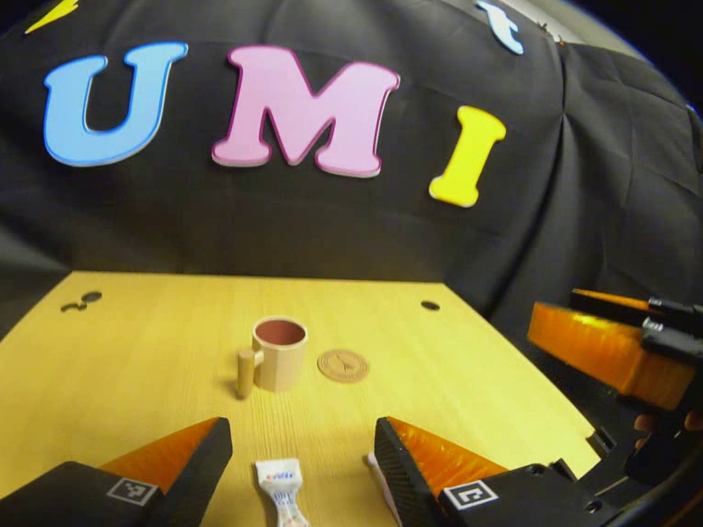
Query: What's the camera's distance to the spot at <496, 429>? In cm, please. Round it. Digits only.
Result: 36
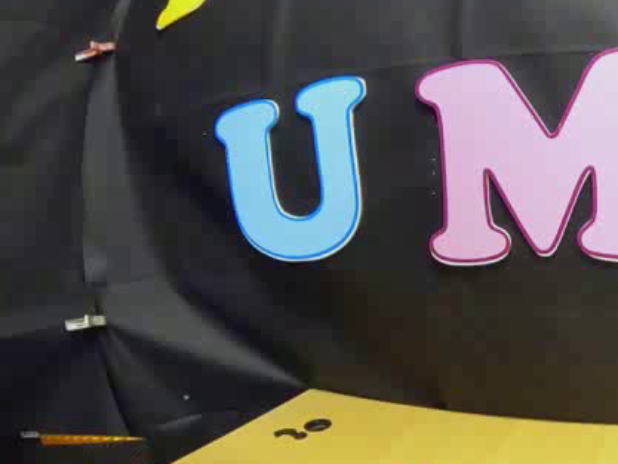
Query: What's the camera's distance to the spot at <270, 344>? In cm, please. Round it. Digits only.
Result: 95
